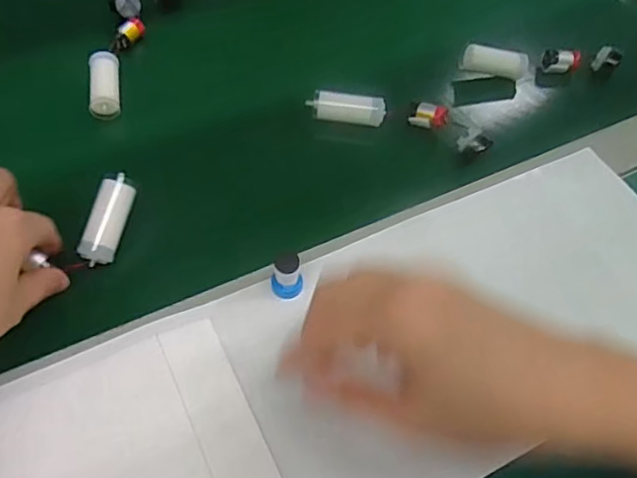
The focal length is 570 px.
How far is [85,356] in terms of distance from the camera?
307 millimetres

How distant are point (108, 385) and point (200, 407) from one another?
51 millimetres

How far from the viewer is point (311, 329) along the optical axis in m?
0.265

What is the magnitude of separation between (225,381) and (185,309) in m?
0.050

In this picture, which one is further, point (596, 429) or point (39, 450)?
point (39, 450)

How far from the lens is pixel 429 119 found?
413mm

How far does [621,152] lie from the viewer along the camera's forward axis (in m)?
0.404

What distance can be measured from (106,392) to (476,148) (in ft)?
0.918

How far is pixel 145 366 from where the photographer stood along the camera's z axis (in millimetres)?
305

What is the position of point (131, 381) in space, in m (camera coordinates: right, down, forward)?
(-0.099, 0.076, 0.301)

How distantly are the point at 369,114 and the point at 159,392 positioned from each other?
0.240m

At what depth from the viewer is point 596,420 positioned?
0.222 m

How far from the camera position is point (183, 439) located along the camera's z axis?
0.286 m

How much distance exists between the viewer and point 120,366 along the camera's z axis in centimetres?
30.5

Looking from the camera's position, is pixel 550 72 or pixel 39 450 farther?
pixel 550 72

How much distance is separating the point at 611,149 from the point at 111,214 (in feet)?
1.122

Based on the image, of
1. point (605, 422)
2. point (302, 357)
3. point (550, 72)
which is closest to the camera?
point (605, 422)

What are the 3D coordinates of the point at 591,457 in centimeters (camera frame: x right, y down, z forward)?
(11.0, 8.8, 22.9)

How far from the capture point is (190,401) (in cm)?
29.5

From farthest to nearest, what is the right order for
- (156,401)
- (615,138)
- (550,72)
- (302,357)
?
(550,72) > (615,138) > (156,401) > (302,357)

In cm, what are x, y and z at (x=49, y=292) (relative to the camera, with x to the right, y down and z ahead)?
(-15.1, 3.0, 31.9)

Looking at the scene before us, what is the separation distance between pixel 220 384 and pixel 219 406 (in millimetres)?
12
